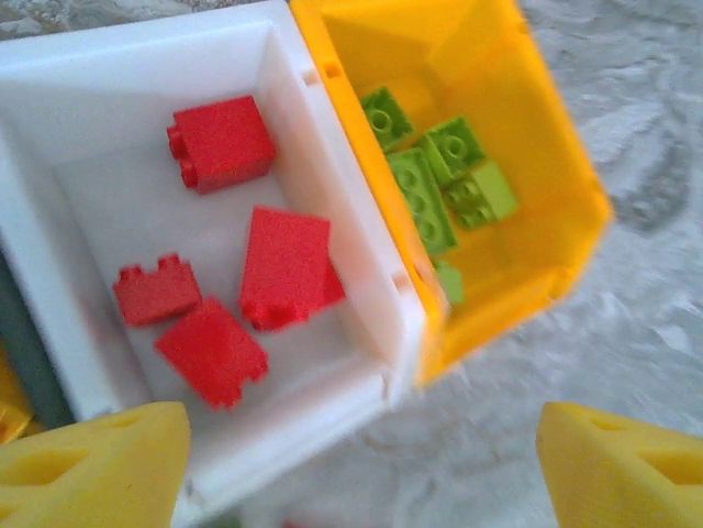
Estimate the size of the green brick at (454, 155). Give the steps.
Physical size ≈ 3.2 cm
Endpoints: (439, 126), (464, 173)
Size in pixels = √((464 - 439)² + (173 - 126)²) = 53 px
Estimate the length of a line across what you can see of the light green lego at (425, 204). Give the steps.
Physical size ≈ 6.4 cm
Endpoints: (403, 151), (445, 251)
Size in pixels = √((445 - 403)² + (251 - 151)²) = 108 px
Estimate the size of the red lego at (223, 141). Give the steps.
Physical size ≈ 4.8 cm
Endpoints: (175, 157), (266, 129)
Size in pixels = √((266 - 175)² + (157 - 129)²) = 95 px
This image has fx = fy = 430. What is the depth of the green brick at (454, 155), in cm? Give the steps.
Distance = focal length × physical size / size in pixels = 430 × 3.2 / 53 = 26.0 cm
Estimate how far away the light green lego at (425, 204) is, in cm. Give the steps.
Distance = focal length × physical size / size in pixels = 430 × 6.4 / 108 = 25.5 cm
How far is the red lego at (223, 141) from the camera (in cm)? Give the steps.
Distance = focal length × physical size / size in pixels = 430 × 4.8 / 95 = 21.7 cm
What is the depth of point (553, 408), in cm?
8.7
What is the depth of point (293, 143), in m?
0.20
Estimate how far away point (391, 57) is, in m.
0.24
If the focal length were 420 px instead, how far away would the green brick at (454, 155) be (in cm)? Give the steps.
Distance = focal length × physical size / size in pixels = 420 × 3.2 / 53 = 25.4 cm
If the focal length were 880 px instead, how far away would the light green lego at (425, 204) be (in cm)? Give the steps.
Distance = focal length × physical size / size in pixels = 880 × 6.4 / 108 = 52.1 cm
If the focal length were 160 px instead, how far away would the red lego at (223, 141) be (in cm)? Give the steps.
Distance = focal length × physical size / size in pixels = 160 × 4.8 / 95 = 8.1 cm
